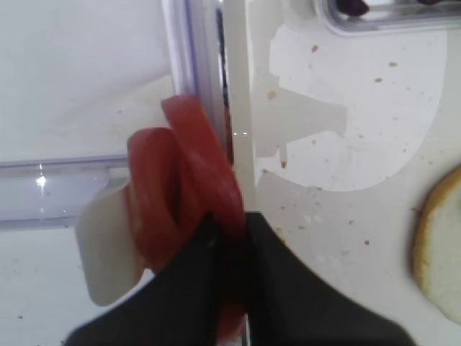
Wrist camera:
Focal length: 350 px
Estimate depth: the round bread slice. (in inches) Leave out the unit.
6.3
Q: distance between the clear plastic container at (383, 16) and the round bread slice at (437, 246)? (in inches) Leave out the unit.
4.0
